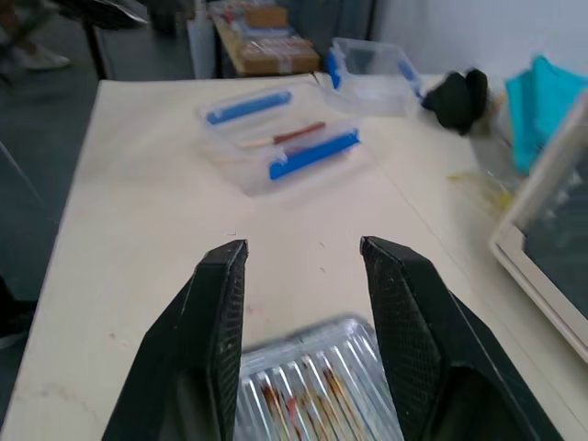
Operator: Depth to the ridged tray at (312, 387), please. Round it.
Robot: about 26 centimetres
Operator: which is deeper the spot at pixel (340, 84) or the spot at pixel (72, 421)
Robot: the spot at pixel (340, 84)
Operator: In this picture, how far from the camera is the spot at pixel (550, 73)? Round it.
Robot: about 50 centimetres
